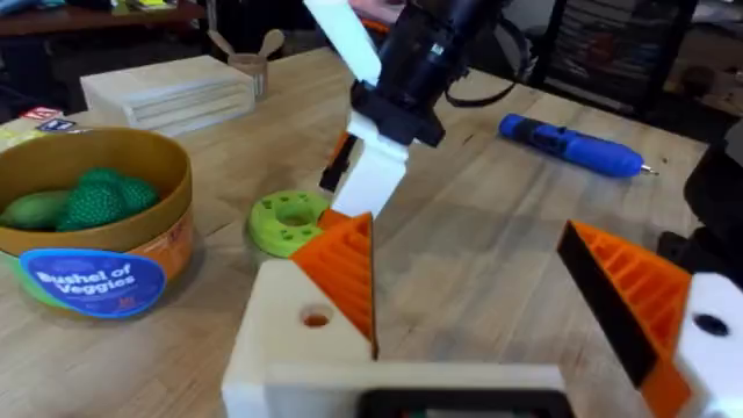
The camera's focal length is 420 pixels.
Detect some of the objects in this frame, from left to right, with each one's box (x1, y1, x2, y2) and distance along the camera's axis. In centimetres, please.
brown bowl: [0, 128, 192, 257]; 34.5 cm
green toy vegetable: [0, 190, 70, 230]; 29.8 cm
green toy vegetable: [57, 168, 158, 231]; 27.6 cm
white wooden box: [81, 56, 255, 136]; 56.0 cm
wooden spoon: [208, 30, 236, 56]; 62.1 cm
wooden cup: [228, 53, 268, 101]; 64.3 cm
wooden spoon: [258, 29, 286, 57]; 63.1 cm
blue electric screwdriver: [499, 114, 658, 178]; 60.4 cm

